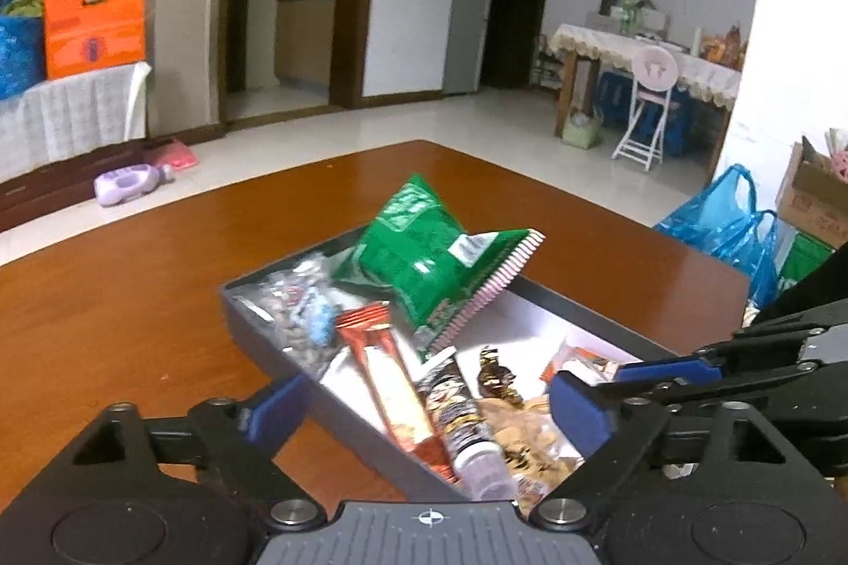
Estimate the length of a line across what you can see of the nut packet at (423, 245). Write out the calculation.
True size ≈ 10.5 cm
Opposite edges: (382, 209), (489, 301)
Apparent size = sqrt((489 - 382)^2 + (301 - 209)^2) = 141 px
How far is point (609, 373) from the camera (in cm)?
28.8
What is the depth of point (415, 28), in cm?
283.4
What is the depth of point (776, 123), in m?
0.967
